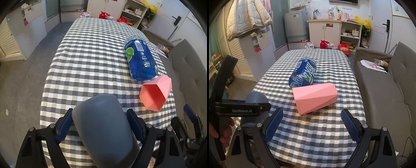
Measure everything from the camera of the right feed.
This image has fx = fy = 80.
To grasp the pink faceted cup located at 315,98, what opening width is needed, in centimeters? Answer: The pink faceted cup located at 315,98: about 5.5 centimeters.
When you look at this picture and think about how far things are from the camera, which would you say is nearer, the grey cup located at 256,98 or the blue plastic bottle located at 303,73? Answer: The closer one is the grey cup.
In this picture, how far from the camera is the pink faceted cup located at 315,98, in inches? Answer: The depth is 6.3 inches.
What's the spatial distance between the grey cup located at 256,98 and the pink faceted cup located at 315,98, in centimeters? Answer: Somewhere around 13.6 centimeters.
